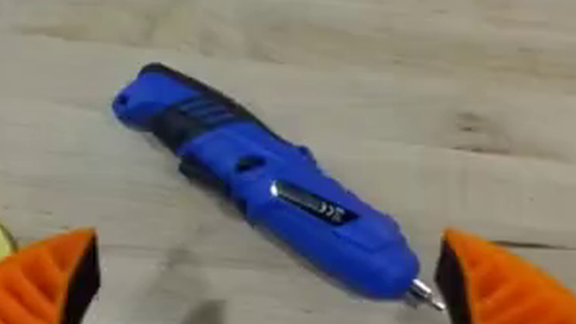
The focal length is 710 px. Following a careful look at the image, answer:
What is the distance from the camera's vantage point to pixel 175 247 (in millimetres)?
430

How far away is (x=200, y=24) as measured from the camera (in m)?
0.476

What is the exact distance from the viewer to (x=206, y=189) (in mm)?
443

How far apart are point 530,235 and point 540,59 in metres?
0.124

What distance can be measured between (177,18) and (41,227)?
0.537ft

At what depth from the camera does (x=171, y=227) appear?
0.433 metres

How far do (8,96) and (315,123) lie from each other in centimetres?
19.7

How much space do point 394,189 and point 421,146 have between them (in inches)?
1.37

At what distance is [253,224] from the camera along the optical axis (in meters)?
0.439

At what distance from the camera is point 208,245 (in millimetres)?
433

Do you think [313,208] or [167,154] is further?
[167,154]

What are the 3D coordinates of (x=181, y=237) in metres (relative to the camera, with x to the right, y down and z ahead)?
(-0.066, 0.047, 0.432)

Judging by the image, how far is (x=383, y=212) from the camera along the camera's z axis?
0.452 m

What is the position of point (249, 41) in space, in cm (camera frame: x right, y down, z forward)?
(-2.6, -7.9, 47.6)

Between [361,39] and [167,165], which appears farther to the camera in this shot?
[361,39]

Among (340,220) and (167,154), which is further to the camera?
(167,154)

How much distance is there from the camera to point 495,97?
485 millimetres

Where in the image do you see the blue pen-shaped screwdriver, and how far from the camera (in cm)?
(268,204), 40.4 cm
